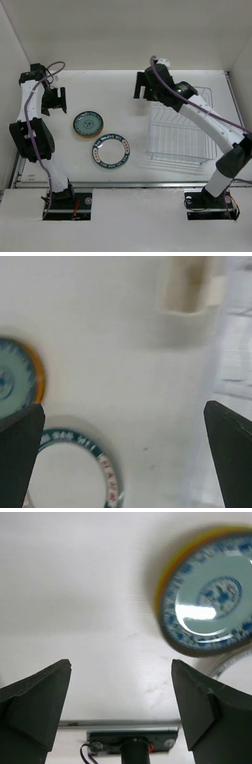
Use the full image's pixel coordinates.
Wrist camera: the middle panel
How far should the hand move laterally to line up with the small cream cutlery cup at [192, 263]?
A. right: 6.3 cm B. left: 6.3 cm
A

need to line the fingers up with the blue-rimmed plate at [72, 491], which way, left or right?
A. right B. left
B

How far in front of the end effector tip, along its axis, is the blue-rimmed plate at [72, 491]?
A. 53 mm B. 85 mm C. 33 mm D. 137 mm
A

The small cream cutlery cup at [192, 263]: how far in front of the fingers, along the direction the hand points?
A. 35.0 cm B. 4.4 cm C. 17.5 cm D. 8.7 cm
C

